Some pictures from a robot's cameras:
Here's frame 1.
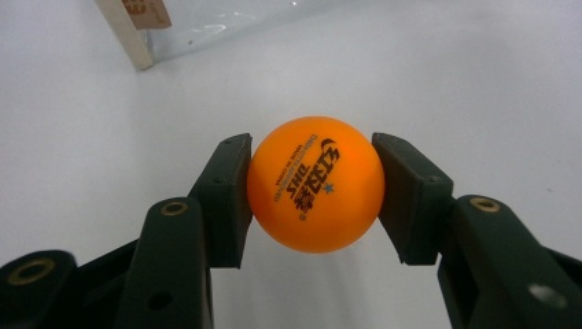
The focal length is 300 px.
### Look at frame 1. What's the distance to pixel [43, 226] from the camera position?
6.4 inches

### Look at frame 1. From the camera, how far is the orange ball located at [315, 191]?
3.3 inches

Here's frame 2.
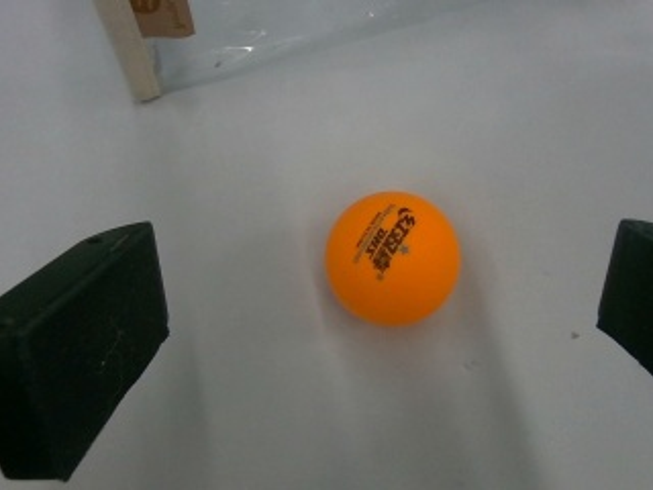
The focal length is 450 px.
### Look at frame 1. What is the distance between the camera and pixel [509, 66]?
6.5 inches

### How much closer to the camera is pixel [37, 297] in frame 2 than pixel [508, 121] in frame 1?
3.8 inches

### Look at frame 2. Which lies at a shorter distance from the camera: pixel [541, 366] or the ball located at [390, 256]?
the ball located at [390, 256]

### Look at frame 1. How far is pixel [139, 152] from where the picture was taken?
6.6 inches

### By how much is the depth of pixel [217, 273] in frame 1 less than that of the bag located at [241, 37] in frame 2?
1.3 inches

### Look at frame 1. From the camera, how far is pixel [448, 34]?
6.7 inches

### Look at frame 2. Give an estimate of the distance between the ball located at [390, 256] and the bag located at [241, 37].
4.9 inches

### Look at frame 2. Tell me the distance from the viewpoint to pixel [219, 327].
6.0 inches

